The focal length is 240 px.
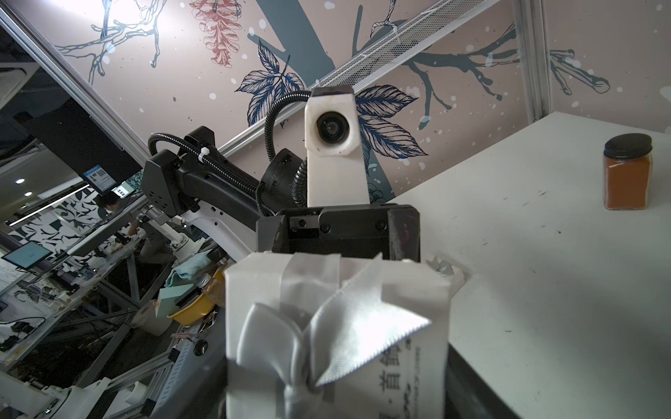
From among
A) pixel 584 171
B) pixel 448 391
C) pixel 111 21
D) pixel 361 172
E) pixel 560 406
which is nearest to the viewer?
pixel 448 391

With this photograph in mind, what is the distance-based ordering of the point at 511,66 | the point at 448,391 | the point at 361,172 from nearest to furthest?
1. the point at 448,391
2. the point at 361,172
3. the point at 511,66

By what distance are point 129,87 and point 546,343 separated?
96.5 centimetres

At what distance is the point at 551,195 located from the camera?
1.497 ft

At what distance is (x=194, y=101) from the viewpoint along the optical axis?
24.72 inches

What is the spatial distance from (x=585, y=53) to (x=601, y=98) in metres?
0.10

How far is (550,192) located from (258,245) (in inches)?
22.48

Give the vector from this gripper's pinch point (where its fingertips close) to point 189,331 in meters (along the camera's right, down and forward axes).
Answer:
(-0.467, 0.326, 0.668)

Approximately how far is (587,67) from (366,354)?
0.79 meters

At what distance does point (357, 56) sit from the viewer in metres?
0.57

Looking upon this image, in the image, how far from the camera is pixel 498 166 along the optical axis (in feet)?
1.94

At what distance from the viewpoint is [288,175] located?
0.25 m

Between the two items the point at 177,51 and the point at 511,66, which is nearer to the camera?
the point at 177,51

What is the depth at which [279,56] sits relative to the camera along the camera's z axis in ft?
1.95

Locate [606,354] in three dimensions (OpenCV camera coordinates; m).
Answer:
(0.314, 0.158, 0.270)

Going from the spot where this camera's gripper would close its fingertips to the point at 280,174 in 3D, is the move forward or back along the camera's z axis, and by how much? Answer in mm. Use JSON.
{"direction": "forward", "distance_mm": 155}

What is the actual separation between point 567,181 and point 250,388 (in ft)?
2.05

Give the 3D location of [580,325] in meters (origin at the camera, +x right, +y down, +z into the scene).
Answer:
(0.316, 0.142, 0.301)

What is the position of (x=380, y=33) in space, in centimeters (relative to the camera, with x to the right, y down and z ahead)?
(11.7, -40.2, 58.5)

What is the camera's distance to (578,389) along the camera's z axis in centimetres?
26.1

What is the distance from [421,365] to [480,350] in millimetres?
353

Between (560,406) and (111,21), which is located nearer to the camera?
(560,406)

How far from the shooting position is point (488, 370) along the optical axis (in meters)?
0.31

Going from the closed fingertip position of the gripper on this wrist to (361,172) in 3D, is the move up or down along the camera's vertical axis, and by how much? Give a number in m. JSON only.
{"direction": "up", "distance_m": 0.074}

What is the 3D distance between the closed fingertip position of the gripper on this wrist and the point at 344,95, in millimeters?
123

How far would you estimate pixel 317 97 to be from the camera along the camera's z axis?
0.466 ft
